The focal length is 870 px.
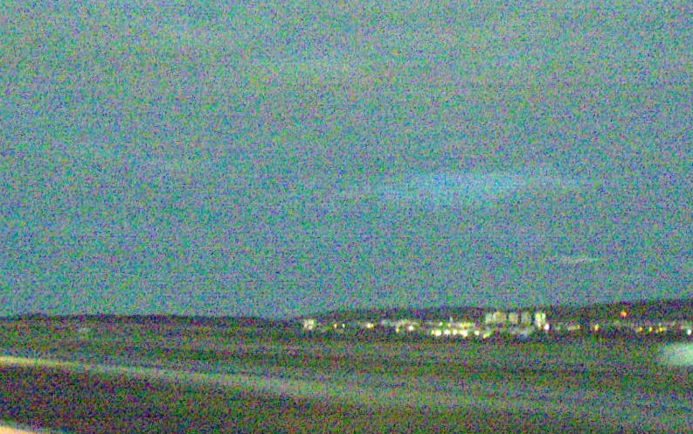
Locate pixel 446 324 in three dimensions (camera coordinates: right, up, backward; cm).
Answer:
(51, -53, -437)

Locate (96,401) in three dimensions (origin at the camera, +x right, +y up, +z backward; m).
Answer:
(-2.31, -1.69, -8.43)

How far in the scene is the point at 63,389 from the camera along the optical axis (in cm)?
1001

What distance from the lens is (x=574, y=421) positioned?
14.1m

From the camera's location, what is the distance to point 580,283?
2786cm

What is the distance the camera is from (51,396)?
9.02 m

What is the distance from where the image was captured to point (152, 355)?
140ft

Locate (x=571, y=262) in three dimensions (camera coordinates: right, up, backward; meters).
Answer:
(7.53, -1.46, -28.45)

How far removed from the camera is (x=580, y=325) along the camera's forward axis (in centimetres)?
2771

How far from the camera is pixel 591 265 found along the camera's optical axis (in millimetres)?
27716

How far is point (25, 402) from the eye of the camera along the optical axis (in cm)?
801

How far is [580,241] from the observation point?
28042 mm
